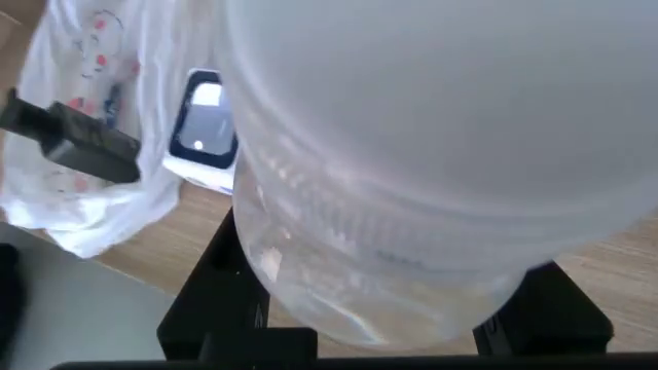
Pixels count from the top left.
The spot at (189, 24) lies at roughly 42.8 centimetres from the camera.
The spot at (112, 19) lies at roughly 42.3 centimetres from the camera.
The spot at (124, 91) lies at roughly 46.5 centimetres from the camera.
The spot at (203, 138) lies at roughly 31.3 centimetres from the camera.
The spot at (141, 197) lies at roughly 34.0 centimetres from the camera.
The spot at (15, 164) lies at roughly 36.3 centimetres from the camera.
